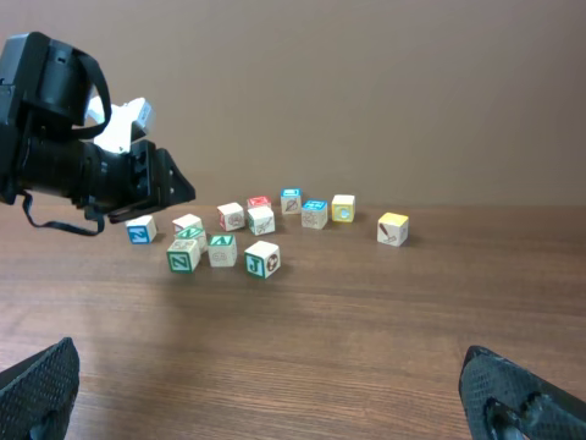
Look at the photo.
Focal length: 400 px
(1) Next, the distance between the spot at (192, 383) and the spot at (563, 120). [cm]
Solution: 55.7cm
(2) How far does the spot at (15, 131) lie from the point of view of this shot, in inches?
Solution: 11.2in
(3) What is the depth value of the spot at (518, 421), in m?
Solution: 0.076m
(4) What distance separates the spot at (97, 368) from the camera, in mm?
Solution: 345mm
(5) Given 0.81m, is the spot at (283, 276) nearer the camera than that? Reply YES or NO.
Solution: YES
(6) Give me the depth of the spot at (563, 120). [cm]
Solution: 53.8cm
